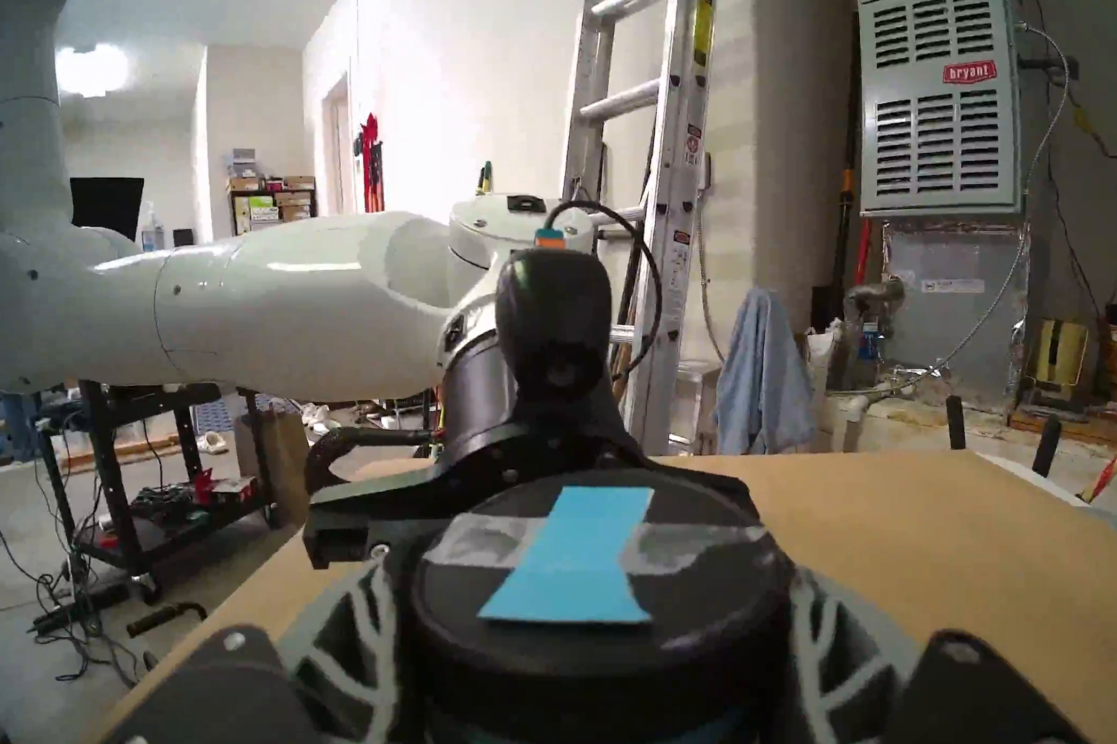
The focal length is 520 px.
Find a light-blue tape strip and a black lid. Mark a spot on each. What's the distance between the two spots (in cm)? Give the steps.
Light-blue tape strip: at (567, 579), depth ≈ 9.1 cm
Black lid: at (534, 682), depth ≈ 7.2 cm
Gap in the image plane ≈ 1.0 cm
Depth gap = 9.1 - 7.2 = 1.9 cm
Distance = √(gap in the image plane² + depth gap²) = √(1.0² + 1.9²) = 2.1 cm
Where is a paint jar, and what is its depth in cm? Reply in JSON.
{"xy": [591, 734], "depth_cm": 7.3}
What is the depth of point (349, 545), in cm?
15.7
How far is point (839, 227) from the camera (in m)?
1.630
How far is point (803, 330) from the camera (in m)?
1.632
